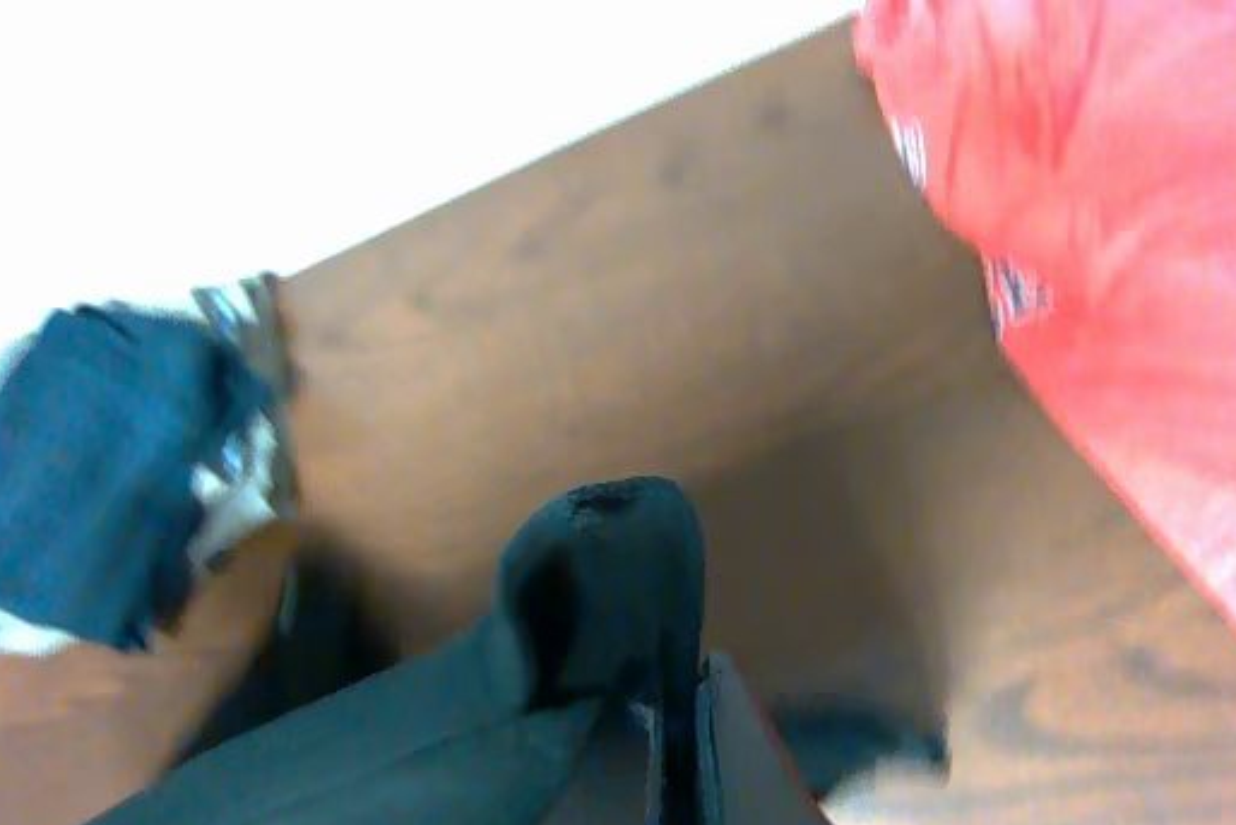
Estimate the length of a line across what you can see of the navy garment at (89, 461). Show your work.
True span ≈ 25.4 cm
Edge pixels: (24, 617), (150, 315)
Apparent span = sqrt((150 - 24)^2 + (617 - 315)^2) = 327 px
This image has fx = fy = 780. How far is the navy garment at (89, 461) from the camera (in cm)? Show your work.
Depth = focal length * true span / apparent span = 780 * 25.4 / 327 = 60.6 cm
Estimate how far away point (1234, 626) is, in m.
0.405
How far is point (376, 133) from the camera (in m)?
0.617
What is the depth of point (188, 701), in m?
0.603
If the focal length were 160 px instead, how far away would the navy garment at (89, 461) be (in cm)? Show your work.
Depth = focal length * true span / apparent span = 160 * 25.4 / 327 = 12.4 cm
